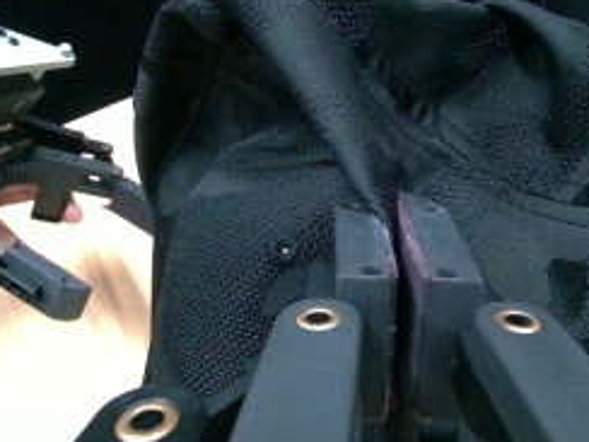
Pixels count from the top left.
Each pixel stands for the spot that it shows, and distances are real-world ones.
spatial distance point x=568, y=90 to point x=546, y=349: 3in
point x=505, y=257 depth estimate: 4in
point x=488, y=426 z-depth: 3in
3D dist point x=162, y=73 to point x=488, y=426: 4in
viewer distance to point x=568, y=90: 5in
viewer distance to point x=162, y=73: 5in
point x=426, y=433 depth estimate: 3in
